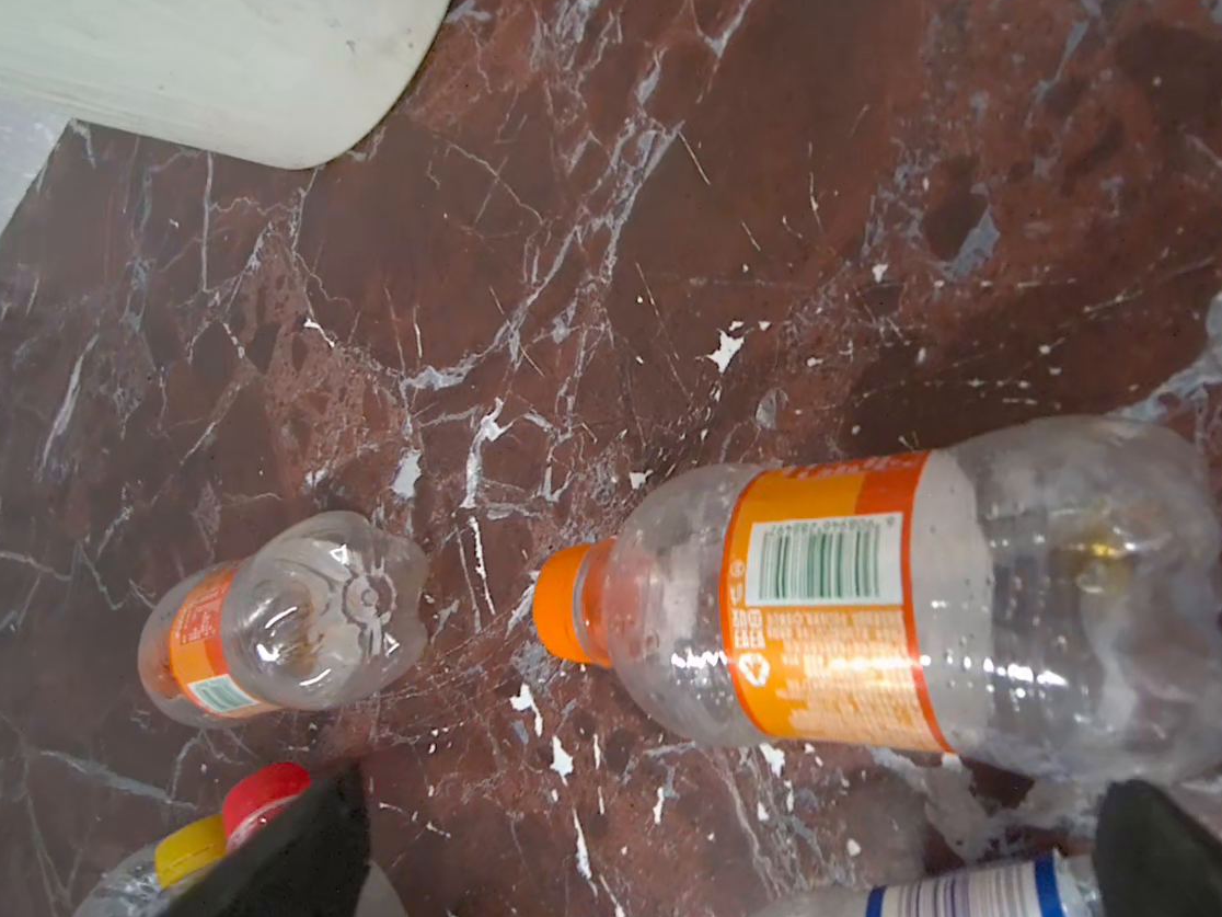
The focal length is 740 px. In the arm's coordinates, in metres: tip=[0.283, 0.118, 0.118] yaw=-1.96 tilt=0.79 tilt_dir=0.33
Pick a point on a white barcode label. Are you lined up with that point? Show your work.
White barcode label: pixel (817, 560)
Spot straight below the gripper: (869, 702)
Offset right in the picture ≈ -0.010 m
Offset up in the picture ≈ 0.024 m
Picture right, in the arm's axes = (cos(yaw), sin(yaw)) = (cos(-1.96), sin(-1.96)) = (-0.379, -0.925)
Picture up, in the arm's axes = (-sin(yaw), cos(yaw)) = (0.925, -0.379)
Move = offset right · picture right + offset up · picture up = -0.010 · (-0.379, -0.925) + 0.024 · (0.925, -0.379) = (0.026, 0.000) m
New position = tip + move = (0.283, 0.118) + (0.026, 0.000) = (0.309, 0.118) m
Length of the move = √(0.026² + 0.000²) = 0.026 m
Lined up (within 0.02 m)? 0.026 ≥ 0.02, so no
